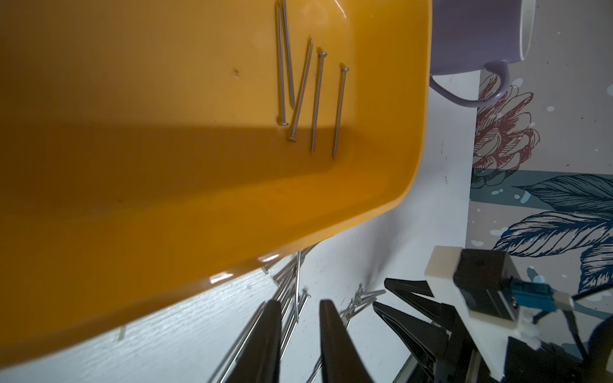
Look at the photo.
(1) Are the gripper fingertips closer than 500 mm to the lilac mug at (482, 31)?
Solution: yep
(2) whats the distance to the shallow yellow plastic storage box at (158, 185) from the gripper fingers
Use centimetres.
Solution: 9.1 cm
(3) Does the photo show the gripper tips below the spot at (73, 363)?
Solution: nope
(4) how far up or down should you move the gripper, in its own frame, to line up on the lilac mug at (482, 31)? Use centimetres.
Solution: up: 11.8 cm
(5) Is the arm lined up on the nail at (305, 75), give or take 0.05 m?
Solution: nope
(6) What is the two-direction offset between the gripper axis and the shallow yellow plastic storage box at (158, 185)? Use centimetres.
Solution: left: 7.4 cm, up: 3.9 cm
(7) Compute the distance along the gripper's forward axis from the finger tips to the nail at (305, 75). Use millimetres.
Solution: 117 mm
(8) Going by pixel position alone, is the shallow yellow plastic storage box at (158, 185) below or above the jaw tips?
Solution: above
